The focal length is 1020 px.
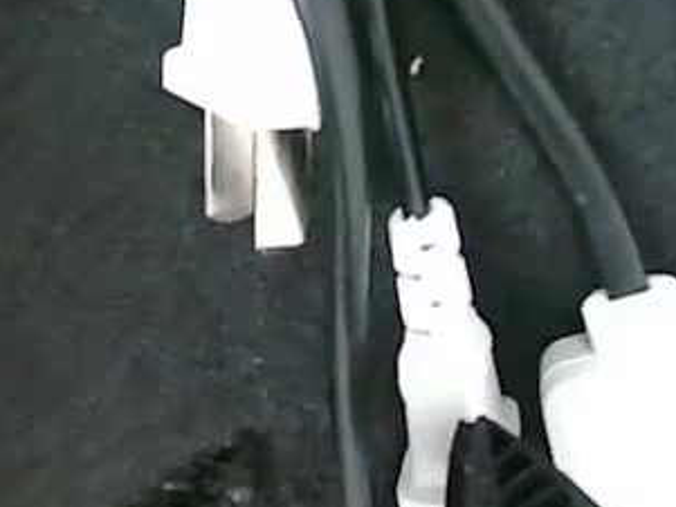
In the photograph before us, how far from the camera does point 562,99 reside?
4.94 inches

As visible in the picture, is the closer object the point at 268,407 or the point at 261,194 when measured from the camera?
the point at 261,194

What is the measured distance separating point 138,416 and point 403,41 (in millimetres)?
68

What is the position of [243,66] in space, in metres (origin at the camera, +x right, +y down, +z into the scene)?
(-0.010, -0.020, 0.108)

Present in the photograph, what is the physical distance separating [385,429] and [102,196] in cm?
5.2

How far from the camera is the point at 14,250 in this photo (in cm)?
13.9

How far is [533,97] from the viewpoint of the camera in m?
0.123

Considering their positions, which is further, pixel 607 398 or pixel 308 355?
pixel 308 355

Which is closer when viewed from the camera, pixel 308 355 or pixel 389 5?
pixel 389 5

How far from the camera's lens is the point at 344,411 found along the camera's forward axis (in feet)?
0.479

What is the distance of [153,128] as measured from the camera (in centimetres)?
13.0

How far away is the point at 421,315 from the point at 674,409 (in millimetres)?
33

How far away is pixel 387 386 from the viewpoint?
145 millimetres

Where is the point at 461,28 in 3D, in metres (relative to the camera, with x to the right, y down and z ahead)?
(0.015, -0.026, 0.122)

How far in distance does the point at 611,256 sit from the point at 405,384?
0.100 feet

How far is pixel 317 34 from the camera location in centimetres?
10.5

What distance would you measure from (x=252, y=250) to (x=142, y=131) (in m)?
0.021

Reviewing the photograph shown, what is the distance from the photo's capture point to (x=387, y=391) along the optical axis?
145mm

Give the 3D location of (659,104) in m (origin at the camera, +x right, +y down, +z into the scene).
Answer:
(0.039, -0.018, 0.125)

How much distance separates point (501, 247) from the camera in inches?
5.31
